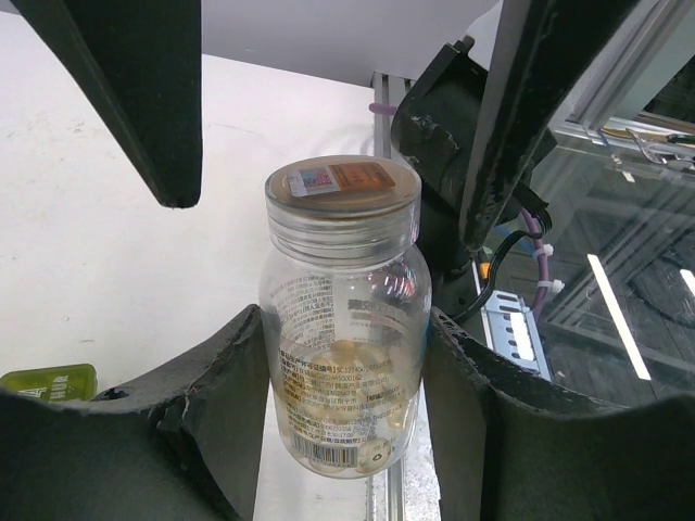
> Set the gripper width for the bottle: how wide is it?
2 in
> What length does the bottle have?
4 in
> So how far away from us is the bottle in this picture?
4 in
